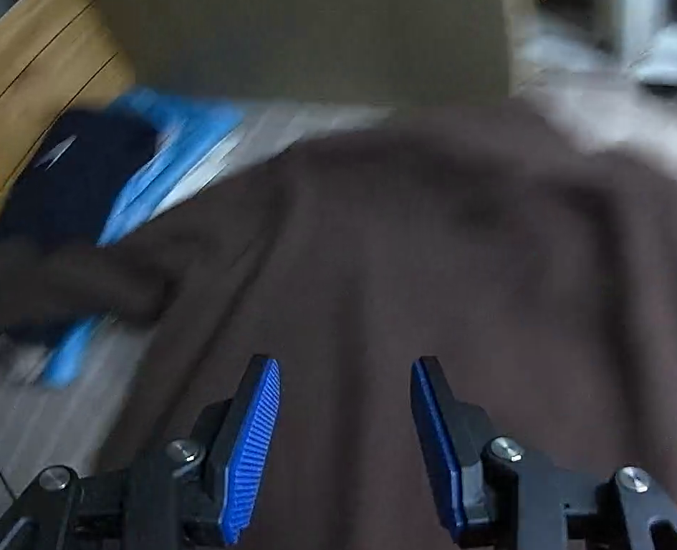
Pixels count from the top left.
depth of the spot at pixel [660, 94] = 255 millimeters
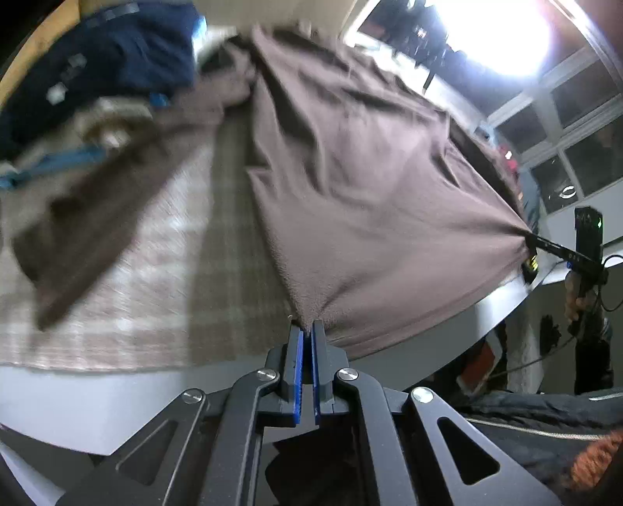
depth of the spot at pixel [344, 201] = 199 millimeters
